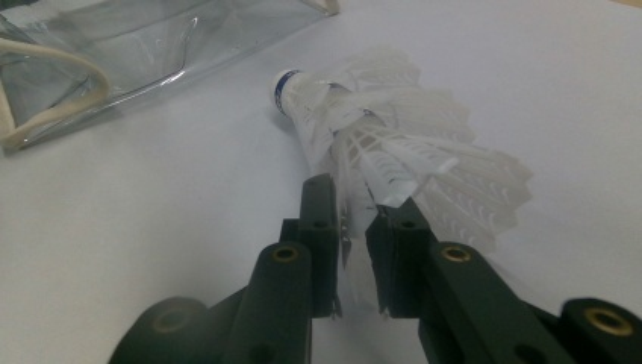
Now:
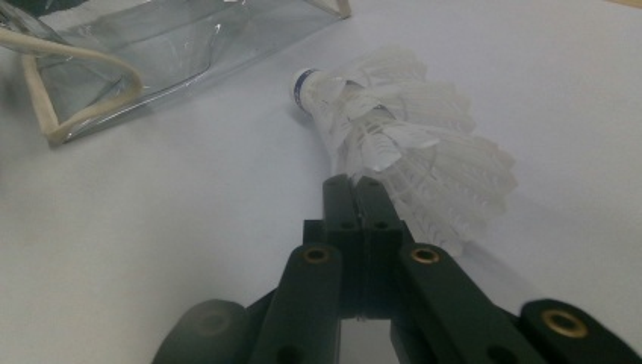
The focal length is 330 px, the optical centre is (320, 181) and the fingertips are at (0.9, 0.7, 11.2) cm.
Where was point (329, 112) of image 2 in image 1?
[311, 120]
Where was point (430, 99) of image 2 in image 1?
[423, 106]
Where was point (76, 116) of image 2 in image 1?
[34, 119]
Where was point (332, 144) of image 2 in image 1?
[313, 155]
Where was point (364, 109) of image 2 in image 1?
[349, 117]
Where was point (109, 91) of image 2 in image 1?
[74, 92]
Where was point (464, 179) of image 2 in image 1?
[467, 190]
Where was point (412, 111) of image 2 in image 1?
[404, 119]
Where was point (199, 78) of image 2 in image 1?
[173, 78]
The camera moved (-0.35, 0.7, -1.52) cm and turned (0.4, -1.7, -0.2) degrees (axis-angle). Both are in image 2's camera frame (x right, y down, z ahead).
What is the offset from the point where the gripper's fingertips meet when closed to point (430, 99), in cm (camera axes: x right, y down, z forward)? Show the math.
Same point in image 1: (423, 106)
Lens distortion: small
Corrected for the turn = (423, 106) rotated by (-0.4, 1.7, 0.2) degrees = (434, 108)
Shift in y = 108 − 99 = 9 px, too small to triangulate
Depth ≈ 15.1 cm
Right of the camera = (x − centre x) × depth / focal length = (430 − 320) × 15.1 / 330 = 5.0 cm
Down from the camera = (y − centre y) × depth / focal length = (99 − 181) × 15.1 / 330 = -3.8 cm
From the fingertips = (right, down, depth) − fingertips = (5.0, -3.8, 15.1) − (0.9, 0.7, 11.2) = (4.1, -4.5, 3.9) cm
Would closing now pinch that exact spot? no
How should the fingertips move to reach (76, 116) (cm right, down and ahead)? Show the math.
Same point in image 1: (34, 119)
Lens distortion: small
Corrected for the turn = (34, 119) rotated by (-0.4, 1.7, 0.2) degrees = (51, 122)
Shift in x = 51 − 76 = -25 px
Pixels from centre = 51 − 320 = -269 px
Depth = (focal length × move right − pixels from centre × move ahead) / shift = (330 × (-0.35) − (-269) × (-1.52)) / (-25) = (-115.5 − 408.88) / (-25) = -524.38 / (-25) = 21.0 cm
Right of the camera ≈ -15.7 cm
Down from the camera ≈ -4.2 cm
From the fingertips = (right, down, depth) − fingertips = (-15.7, -4.2, 21.0) − (0.9, 0.7, 11.2) = (-16.6, -4.9, 9.8) cm
Would closing now pinch that exact spot? no
